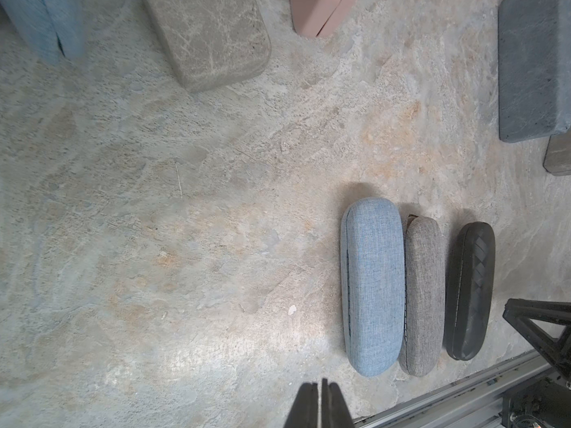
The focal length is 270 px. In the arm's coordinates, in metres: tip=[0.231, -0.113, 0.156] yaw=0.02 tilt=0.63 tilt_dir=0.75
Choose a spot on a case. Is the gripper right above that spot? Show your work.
Case: pixel (469, 290)
Where the gripper would land: (235, 293)
Offset right in the image ~ 0.242 m
Offset up in the image ~ -0.018 m
Image right, in the arm's axes = (cos(yaw), sin(yaw)) = (cos(0.02), sin(0.02)) = (1.000, 0.020)
Image up, in the arm's axes = (-sin(yaw), cos(yaw)) = (-0.020, 1.000)
Move = offset right * image right + offset up * image up = 0.242 * (1.000, 0.020) + (-0.018) * (-0.020, 1.000) = (0.242, -0.013) m
Goal = tip + move = (0.231, -0.113) + (0.242, -0.013) = (0.473, -0.126) m
Length of the move = sqrt(0.242**2 + (-0.013)**2) = 0.242 m
Lined up (within 0.02 m)? 0.242 >= 0.02, so no
